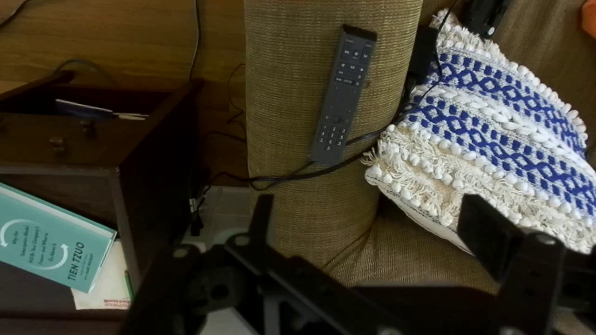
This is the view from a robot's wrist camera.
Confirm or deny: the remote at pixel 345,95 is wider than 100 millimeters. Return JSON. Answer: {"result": false}
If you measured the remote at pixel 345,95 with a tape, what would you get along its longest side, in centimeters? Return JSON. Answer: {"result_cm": 18}
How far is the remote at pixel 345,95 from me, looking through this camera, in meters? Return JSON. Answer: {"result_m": 0.44}
